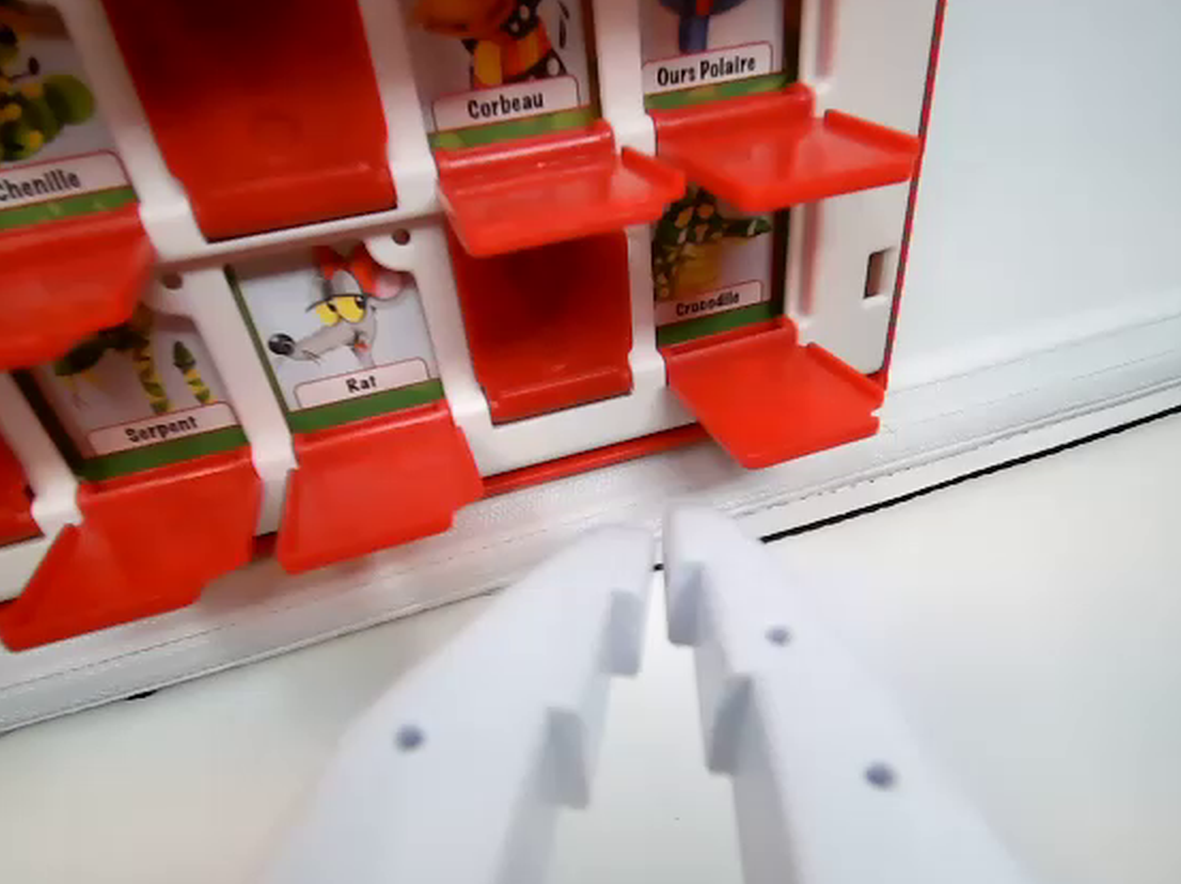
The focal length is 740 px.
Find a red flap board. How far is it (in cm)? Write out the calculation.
Pixel: (379, 483)
Edge pixels: (284, 508), (470, 457)
Apparent size = sqrt((470 - 284)**2 + (508 - 457)**2) = 193 px
Physical size ~ 2.8 cm
Distance = focal length * physical size / apparent size = 740 * 2.8 / 193 = 10.7 cm
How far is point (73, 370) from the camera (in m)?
0.11
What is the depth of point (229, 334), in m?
0.11
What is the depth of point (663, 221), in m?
0.12
